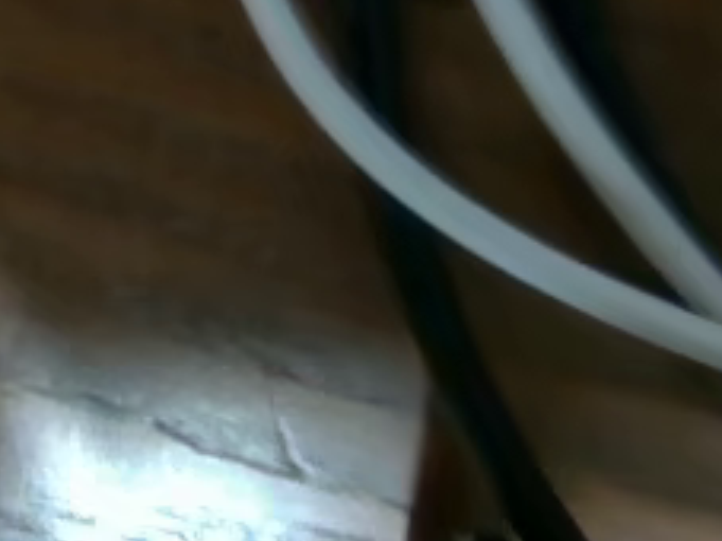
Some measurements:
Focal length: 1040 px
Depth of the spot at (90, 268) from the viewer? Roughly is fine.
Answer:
Approximately 9 centimeters
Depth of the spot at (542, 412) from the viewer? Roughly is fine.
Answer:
Approximately 10 centimeters
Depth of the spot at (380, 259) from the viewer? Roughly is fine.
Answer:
Approximately 9 centimeters
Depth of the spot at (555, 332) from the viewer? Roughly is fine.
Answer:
Approximately 9 centimeters
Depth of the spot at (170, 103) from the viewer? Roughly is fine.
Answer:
Approximately 8 centimeters
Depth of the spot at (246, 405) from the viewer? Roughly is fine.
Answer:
Approximately 9 centimeters
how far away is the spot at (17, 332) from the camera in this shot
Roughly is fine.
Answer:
Approximately 9 centimeters
